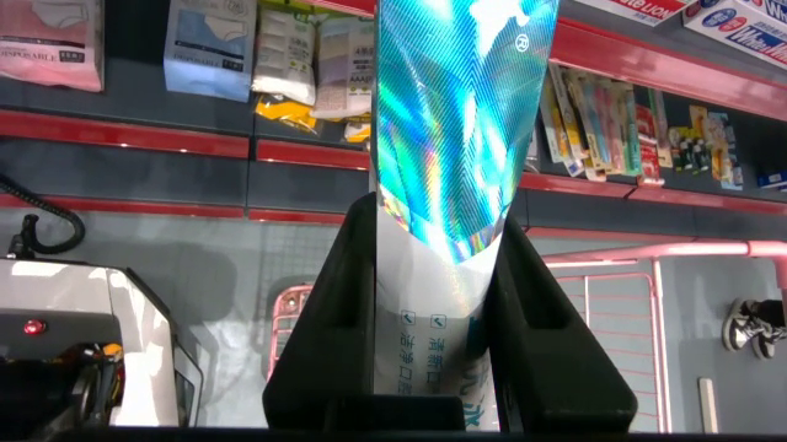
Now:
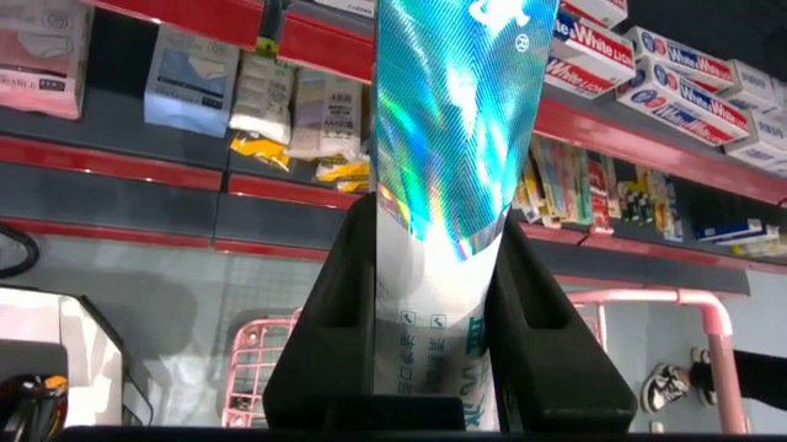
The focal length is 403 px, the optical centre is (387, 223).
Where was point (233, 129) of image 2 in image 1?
[256, 92]
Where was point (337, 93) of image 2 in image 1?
[362, 47]
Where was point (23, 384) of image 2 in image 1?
[84, 352]
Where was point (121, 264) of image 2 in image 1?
[161, 236]
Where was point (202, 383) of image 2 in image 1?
[246, 348]
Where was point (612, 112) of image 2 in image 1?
[677, 40]
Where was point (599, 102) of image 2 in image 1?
[662, 29]
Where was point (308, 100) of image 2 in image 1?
[331, 56]
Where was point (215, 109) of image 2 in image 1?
[236, 72]
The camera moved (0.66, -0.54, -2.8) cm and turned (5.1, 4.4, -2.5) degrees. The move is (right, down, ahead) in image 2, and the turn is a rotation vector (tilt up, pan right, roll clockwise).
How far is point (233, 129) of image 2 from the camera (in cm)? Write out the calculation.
Match in image 1: (256, 92)
Lens distortion: small
With the camera's turn undone = (256, 92) rotated by (-5.1, -4.4, 2.5) degrees = (230, 121)
Parallax in y = 121 − 129 = -8 px, too small to triangulate
Depth ≈ 67.8 cm
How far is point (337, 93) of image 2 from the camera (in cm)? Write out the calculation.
Match in image 1: (362, 47)
Lens distortion: small
With the camera's turn undone = (362, 47) rotated by (-5.1, -4.4, 2.5) degrees = (339, 86)
Parallax in y = 86 − 93 = -7 px, too small to triangulate
Depth ≈ 70.7 cm
